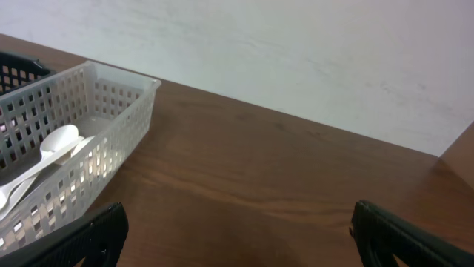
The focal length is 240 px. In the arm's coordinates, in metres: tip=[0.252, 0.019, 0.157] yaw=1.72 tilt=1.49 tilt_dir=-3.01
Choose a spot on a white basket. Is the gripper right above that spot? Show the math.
White basket: at (97, 111)
Where the gripper would land: below the image
Error right in the image: about -0.204 m
Error up in the image: about 0.293 m
Image right, in the arm's axes = (cos(yaw), sin(yaw)) = (cos(1.72), sin(1.72)) = (-0.149, 0.989)
Image up, in the arm's axes = (-sin(yaw), cos(yaw)) = (-0.989, -0.149)
Move = error right * image right + error up * image up = -0.204 * (-0.149, 0.989) + 0.293 * (-0.989, -0.149) = (-0.259, -0.245) m
Target = tip + move = (0.252, 0.019) + (-0.259, -0.245) = (-0.007, -0.226) m
Distance to move = sqrt((-0.259)^2 + (-0.245)^2) = 0.357 m
Lined up (within 0.02 m)? 0.357 >= 0.02, so no
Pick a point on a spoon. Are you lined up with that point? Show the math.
Spoon: at (55, 141)
Where the gripper would land: below the image
Error right in the image: about -0.209 m
Error up in the image: about 0.196 m
Image right, in the arm's axes = (cos(yaw), sin(yaw)) = (cos(1.72), sin(1.72)) = (-0.149, 0.989)
Image up, in the arm's axes = (-sin(yaw), cos(yaw)) = (-0.989, -0.149)
Move = error right * image right + error up * image up = -0.209 * (-0.149, 0.989) + 0.196 * (-0.989, -0.149) = (-0.163, -0.236) m
Target = tip + move = (0.252, 0.019) + (-0.163, -0.236) = (0.089, -0.217) m
Distance to move = sqrt((-0.163)^2 + (-0.236)^2) = 0.287 m
Lined up (within 0.02 m)? 0.287 >= 0.02, so no
